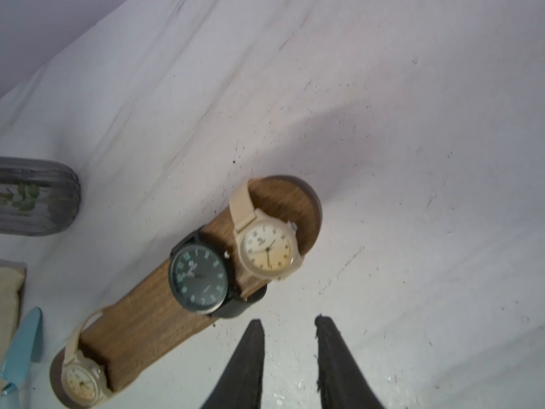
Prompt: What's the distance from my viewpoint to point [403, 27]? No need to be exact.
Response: Approx. 19 cm

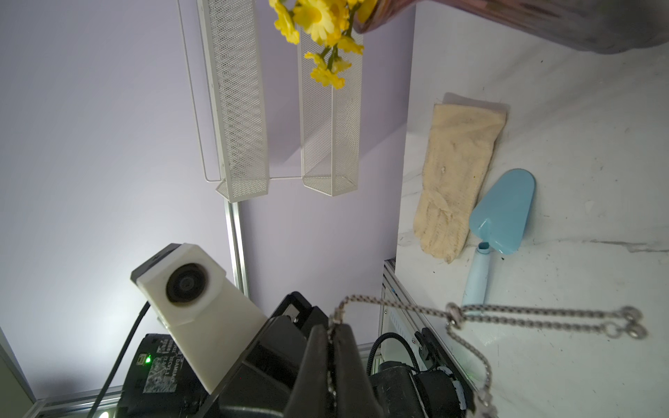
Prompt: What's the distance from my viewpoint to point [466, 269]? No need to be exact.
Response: Approx. 36 cm

